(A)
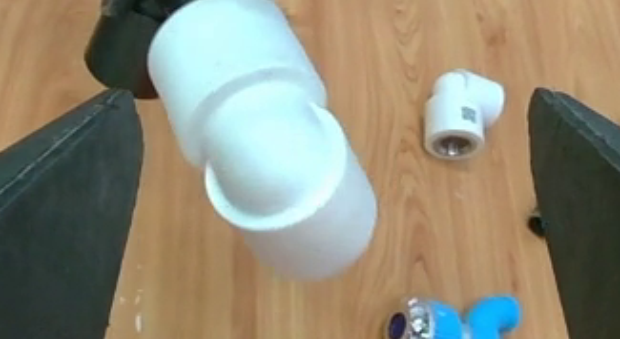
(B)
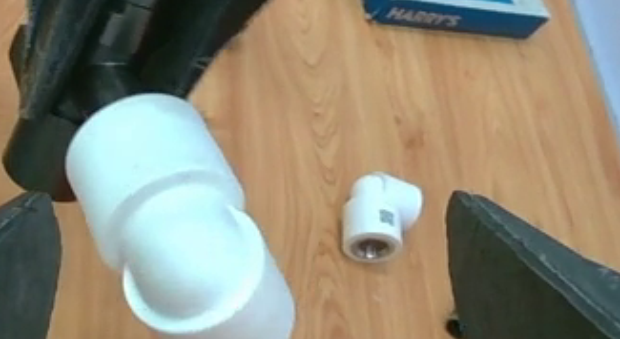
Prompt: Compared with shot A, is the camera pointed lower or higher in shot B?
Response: higher

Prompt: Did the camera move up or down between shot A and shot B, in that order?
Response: up

